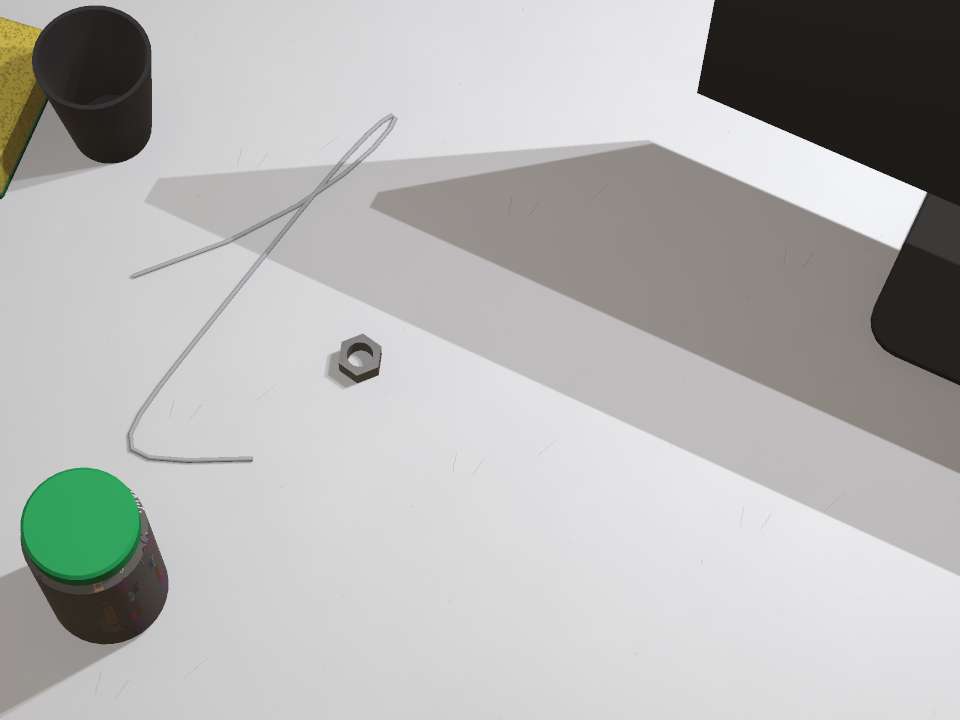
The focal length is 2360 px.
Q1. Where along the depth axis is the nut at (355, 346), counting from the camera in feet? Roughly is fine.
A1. about 5 feet

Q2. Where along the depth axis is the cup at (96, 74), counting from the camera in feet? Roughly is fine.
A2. about 5 feet

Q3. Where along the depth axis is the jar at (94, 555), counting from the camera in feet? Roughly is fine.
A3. about 4 feet

